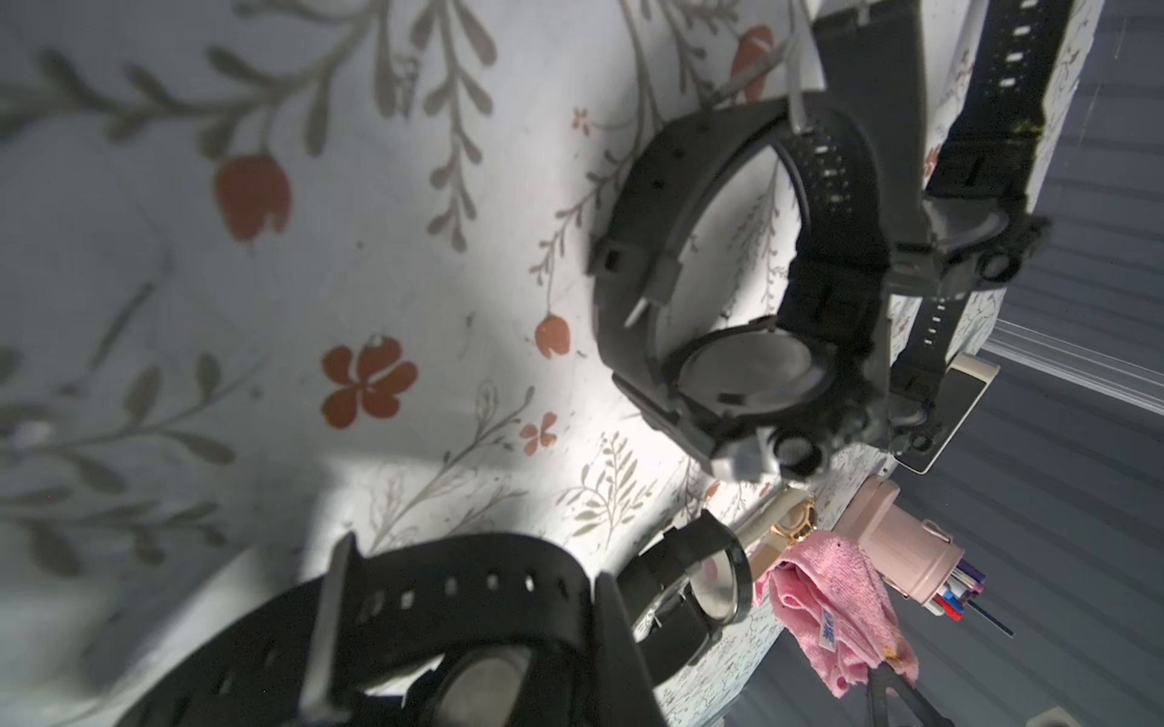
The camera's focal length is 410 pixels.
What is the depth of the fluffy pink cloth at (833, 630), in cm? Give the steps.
Actual size ≈ 8.4 cm
Opposite edges: (805, 654), (884, 588)
Apparent size = √((884 - 805)² + (654 - 588)²) = 103 px
Distance from the camera = focal length · actual size / apparent size = 410 · 8.4 / 103 = 33.4 cm
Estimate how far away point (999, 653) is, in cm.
58.8
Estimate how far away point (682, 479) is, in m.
0.176
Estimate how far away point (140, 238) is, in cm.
4.9
